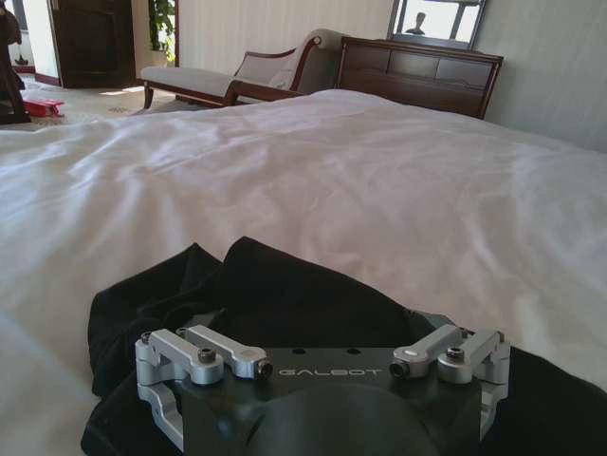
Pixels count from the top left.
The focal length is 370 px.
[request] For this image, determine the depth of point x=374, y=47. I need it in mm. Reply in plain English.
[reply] In camera coordinates, point x=374, y=47 has a depth of 2779 mm.
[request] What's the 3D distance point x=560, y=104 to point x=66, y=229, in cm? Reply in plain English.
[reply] From point x=560, y=104 to point x=66, y=229 it is 341.6 cm.
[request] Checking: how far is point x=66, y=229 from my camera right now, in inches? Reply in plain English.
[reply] The depth of point x=66, y=229 is 11.7 in.
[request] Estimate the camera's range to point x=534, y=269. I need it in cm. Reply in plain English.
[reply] Point x=534, y=269 lies at roughly 37.0 cm from the camera.
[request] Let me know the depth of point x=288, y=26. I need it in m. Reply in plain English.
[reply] The distance from the camera to point x=288, y=26 is 3.510 m.
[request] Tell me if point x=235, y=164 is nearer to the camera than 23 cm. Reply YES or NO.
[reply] NO.
